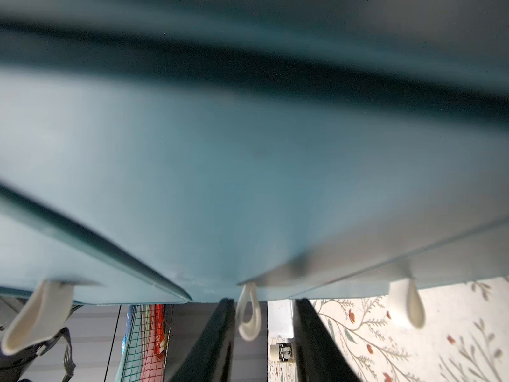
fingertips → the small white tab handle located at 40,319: 86 millimetres.
